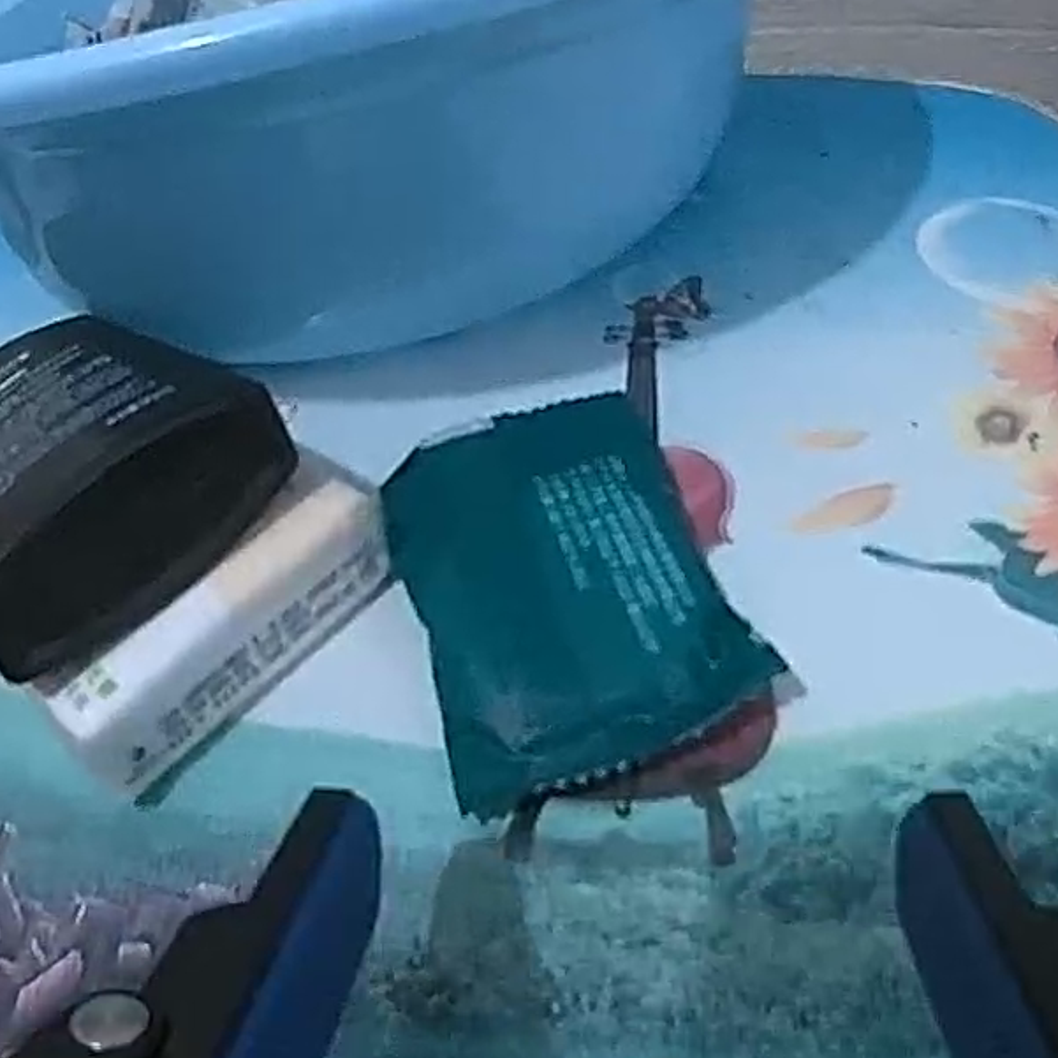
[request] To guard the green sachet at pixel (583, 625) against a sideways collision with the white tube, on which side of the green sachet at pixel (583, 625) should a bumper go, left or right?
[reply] left
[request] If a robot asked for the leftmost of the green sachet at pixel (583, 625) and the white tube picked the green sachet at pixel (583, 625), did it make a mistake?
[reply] yes
